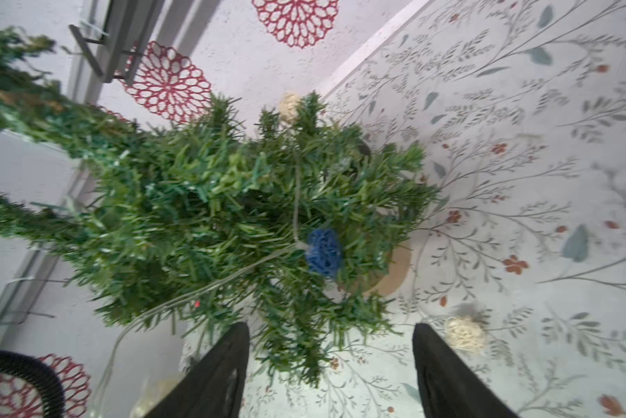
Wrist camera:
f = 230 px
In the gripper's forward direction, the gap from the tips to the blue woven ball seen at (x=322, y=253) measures 7.6 centimetres.
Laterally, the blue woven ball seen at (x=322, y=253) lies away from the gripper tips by 0.7 centimetres left.
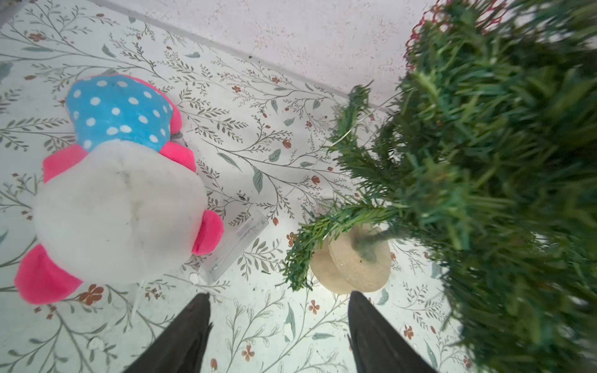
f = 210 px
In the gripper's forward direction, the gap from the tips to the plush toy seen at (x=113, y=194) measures 7.1 centimetres.
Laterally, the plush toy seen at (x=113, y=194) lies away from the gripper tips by 12.4 centimetres left.
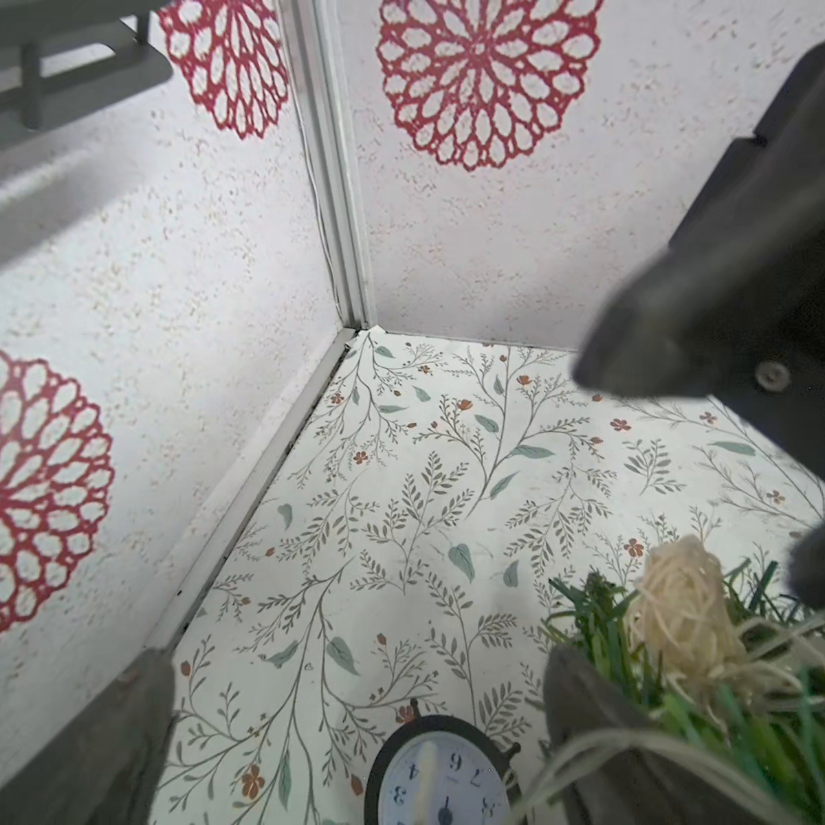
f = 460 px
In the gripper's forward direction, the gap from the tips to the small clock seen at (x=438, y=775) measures 7.9 centimetres.
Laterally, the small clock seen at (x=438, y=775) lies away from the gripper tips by 3.8 centimetres right.
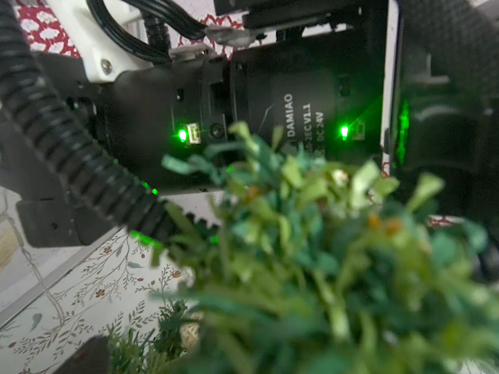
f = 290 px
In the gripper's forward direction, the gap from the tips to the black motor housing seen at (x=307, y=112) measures 2.7 centimetres.
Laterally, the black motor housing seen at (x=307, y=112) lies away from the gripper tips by 2.2 centimetres right.
